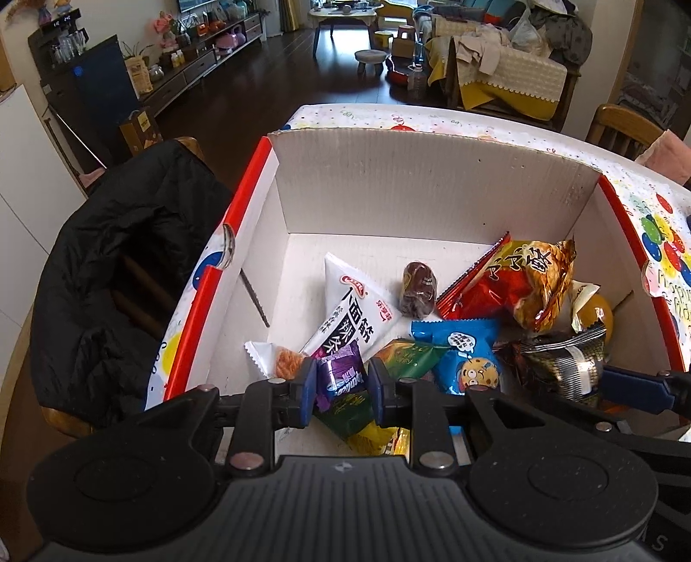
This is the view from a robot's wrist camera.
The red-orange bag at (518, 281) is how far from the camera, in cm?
19.3 centimeters
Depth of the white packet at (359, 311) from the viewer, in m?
0.213 meters
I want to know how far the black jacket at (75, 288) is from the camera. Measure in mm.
266 millimeters
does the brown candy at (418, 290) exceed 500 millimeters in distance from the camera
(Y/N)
N
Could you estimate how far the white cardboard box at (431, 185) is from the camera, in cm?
24.0 centimeters
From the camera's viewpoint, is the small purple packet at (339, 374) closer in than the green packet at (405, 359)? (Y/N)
Y
